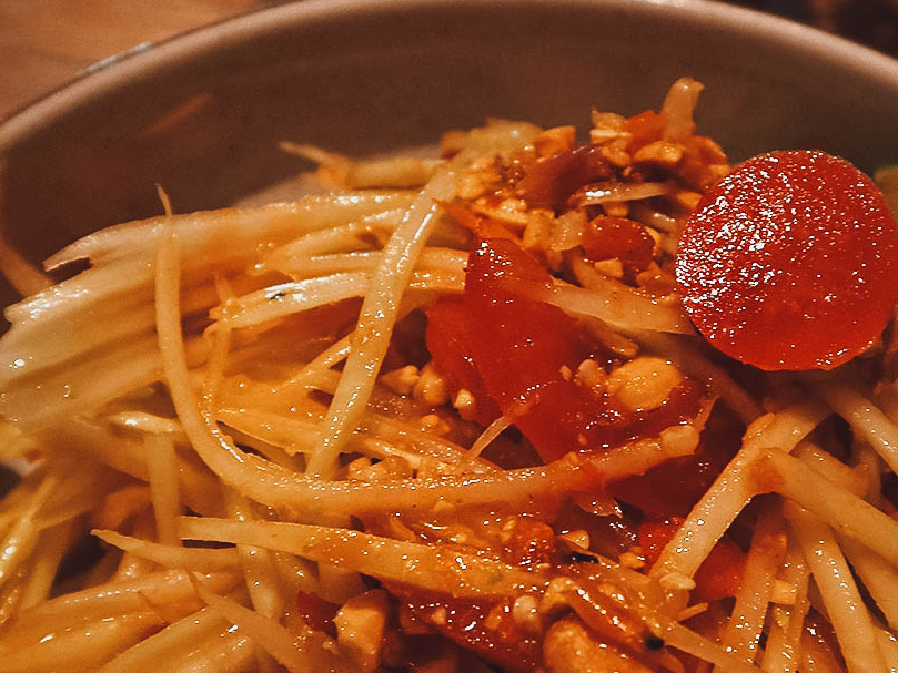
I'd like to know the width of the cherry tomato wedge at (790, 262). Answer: 0.027 m wide.
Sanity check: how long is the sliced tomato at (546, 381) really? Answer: I'd put the sliced tomato at (546, 381) at 0.040 m.
